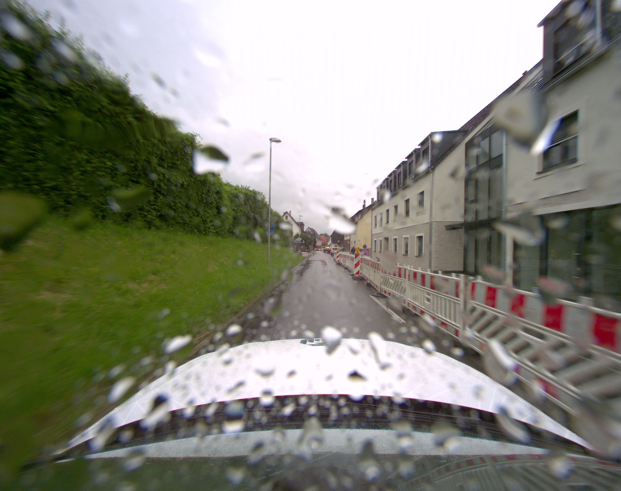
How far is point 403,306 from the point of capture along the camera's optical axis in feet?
18.8

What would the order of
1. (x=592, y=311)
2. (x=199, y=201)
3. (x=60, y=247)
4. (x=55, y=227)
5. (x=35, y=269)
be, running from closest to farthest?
(x=35, y=269) → (x=60, y=247) → (x=55, y=227) → (x=592, y=311) → (x=199, y=201)

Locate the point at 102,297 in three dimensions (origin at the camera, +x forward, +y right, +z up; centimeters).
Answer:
(385, -322, -80)

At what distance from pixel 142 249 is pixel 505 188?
11549mm

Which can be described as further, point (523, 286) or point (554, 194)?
point (523, 286)

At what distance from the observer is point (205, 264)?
8120mm

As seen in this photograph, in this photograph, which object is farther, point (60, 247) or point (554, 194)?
point (554, 194)

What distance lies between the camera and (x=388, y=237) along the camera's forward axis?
24.8 m

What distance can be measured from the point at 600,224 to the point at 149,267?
45.4 feet

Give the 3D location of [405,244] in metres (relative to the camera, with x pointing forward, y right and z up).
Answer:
(18.78, 7.45, 0.08)

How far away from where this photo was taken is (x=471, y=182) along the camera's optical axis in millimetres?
13775

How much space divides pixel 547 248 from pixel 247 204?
16.9m

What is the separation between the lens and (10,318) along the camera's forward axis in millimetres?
2757

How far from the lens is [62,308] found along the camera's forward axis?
11.1 feet

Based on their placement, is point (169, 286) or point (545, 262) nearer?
point (169, 286)

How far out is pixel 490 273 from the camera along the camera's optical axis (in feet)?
38.4

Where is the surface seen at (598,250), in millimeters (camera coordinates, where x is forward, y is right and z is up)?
(8026, 9788, -181)

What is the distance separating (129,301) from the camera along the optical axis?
4.19 m

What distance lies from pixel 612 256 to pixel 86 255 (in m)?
14.6

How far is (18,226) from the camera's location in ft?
14.2

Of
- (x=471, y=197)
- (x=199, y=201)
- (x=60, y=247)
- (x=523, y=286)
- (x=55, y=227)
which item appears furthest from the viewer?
(x=471, y=197)

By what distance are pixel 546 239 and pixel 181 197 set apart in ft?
45.1

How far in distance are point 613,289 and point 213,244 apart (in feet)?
49.1
